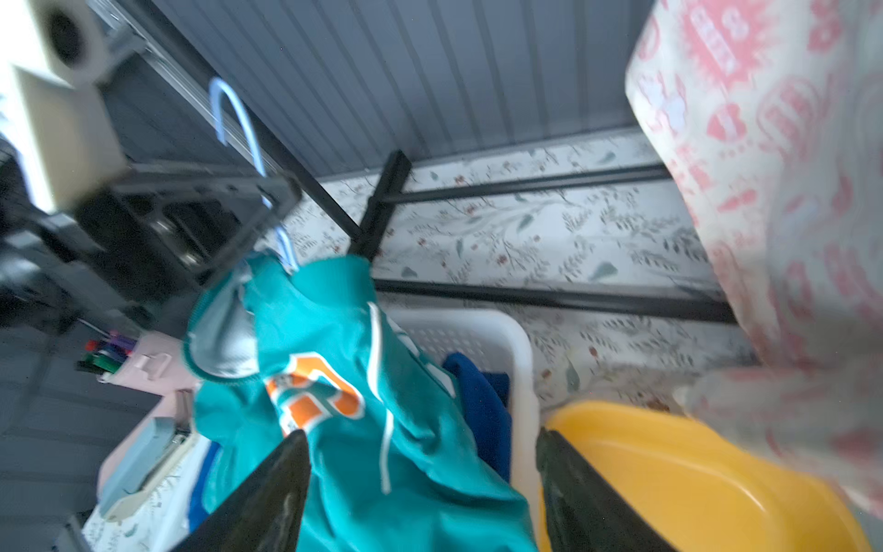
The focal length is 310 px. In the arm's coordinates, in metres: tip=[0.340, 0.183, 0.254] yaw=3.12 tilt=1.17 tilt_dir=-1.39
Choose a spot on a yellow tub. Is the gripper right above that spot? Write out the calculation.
Yellow tub: pixel (715, 499)
Spot straight below the gripper: (504, 481)
Error right in the picture ≈ 0.118 m
Error up in the picture ≈ 0.000 m
Picture right, in the arm's axes = (cos(yaw), sin(yaw)) = (cos(3.12), sin(3.12)) = (-1.000, 0.022)
Picture up, in the arm's axes = (-sin(yaw), cos(yaw)) = (-0.022, -1.000)
Move = error right × picture right + error up × picture up = 0.118 × (-1.000, 0.022) + 0.000 × (-0.022, -1.000) = (-0.118, 0.003) m
Goal = tip + move = (0.340, 0.183) + (-0.118, 0.003) = (0.222, 0.186) m
Distance to move = √((-0.118)² + 0.003²) = 0.118 m
Lined up (within 0.02 m)? 0.118 ≥ 0.02, so no
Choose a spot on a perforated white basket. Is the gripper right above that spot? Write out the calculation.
Perforated white basket: pixel (483, 334)
Spot straight below the gripper: (504, 481)
Error right in the picture ≈ -0.017 m
Error up in the picture ≈ 0.107 m
Picture right, in the arm's axes = (cos(yaw), sin(yaw)) = (cos(3.12), sin(3.12)) = (-1.000, 0.022)
Picture up, in the arm's axes = (-sin(yaw), cos(yaw)) = (-0.022, -1.000)
Move = error right × picture right + error up × picture up = -0.017 × (-1.000, 0.022) + 0.107 × (-0.022, -1.000) = (0.015, -0.107) m
Goal = tip + move = (0.340, 0.183) + (0.015, -0.107) = (0.355, 0.076) m
Distance to move = √(0.015² + (-0.107)²) = 0.108 m
Lined up (within 0.02 m)? 0.108 ≥ 0.02, so no
